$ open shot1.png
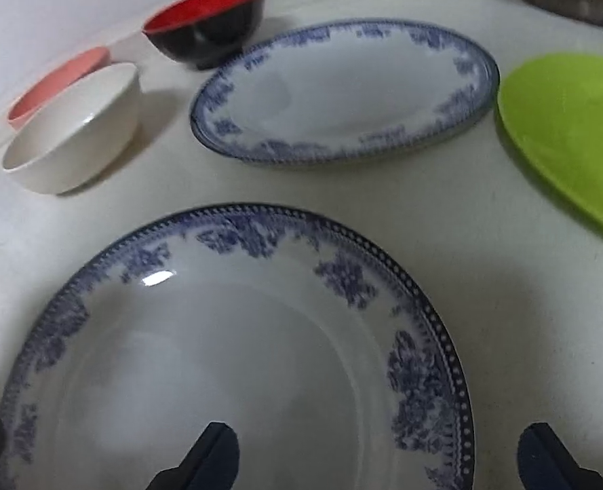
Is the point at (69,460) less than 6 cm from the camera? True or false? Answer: False.
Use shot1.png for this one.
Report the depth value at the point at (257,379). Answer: Maybe 14.7 cm.
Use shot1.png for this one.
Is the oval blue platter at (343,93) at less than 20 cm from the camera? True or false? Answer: False.
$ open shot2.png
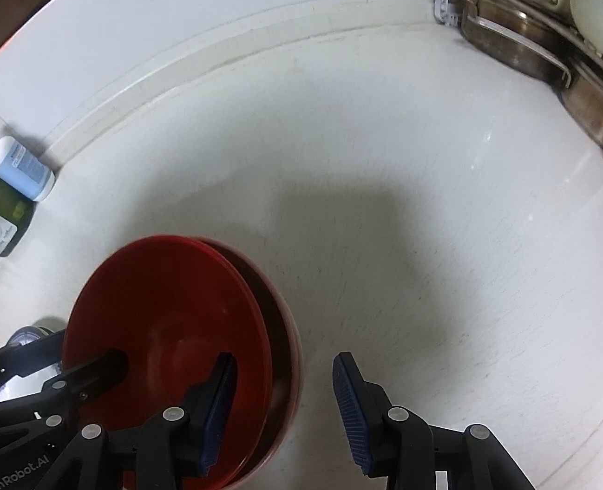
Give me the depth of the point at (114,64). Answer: The camera is 27.5 cm from the point at (114,64).
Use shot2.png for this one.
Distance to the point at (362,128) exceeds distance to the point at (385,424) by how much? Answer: Something like 17.8 cm.
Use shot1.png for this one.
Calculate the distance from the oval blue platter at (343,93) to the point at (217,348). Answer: Just about 20.0 cm.
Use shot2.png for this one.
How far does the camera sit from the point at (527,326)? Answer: 15.2 cm or so.
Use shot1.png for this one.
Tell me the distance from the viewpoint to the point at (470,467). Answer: Approximately 9.5 cm.
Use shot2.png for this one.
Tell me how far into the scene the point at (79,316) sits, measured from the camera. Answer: Maybe 12.2 cm.
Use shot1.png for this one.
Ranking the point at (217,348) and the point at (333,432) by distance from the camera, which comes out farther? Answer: I'd go with the point at (217,348).
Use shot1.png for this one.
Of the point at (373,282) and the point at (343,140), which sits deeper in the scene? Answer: The point at (343,140), I'd say.
